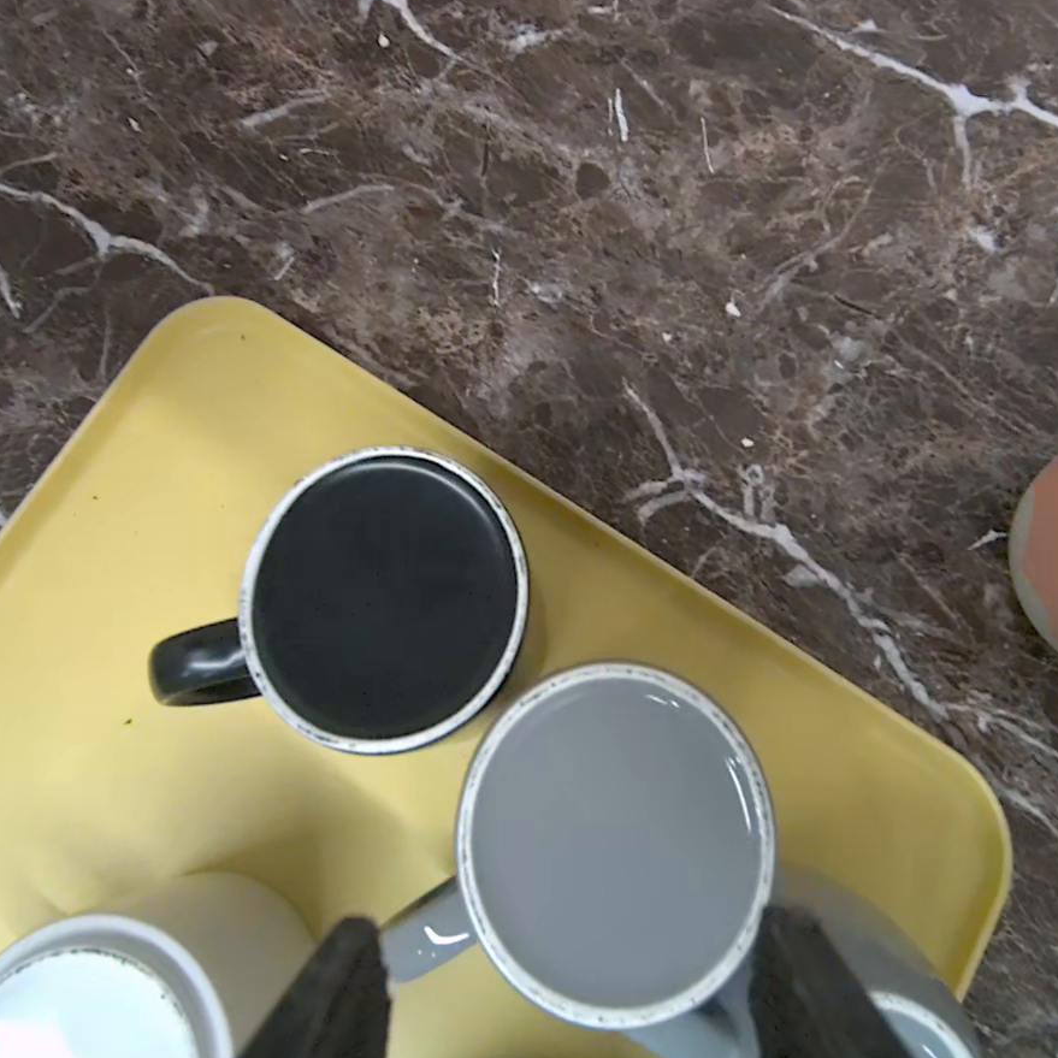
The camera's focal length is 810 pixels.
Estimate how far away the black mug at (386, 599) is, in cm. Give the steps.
True size ~ 7.9 cm
Endpoints: (284, 718), (484, 487)
Apparent size = sqrt((484 - 284)**2 + (718 - 487)**2) = 306 px
Distance from the camera = focal length * true size / apparent size = 810 * 7.9 / 306 = 20.9 cm
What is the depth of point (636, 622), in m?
0.313
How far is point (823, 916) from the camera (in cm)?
23.2
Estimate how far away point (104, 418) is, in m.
0.327
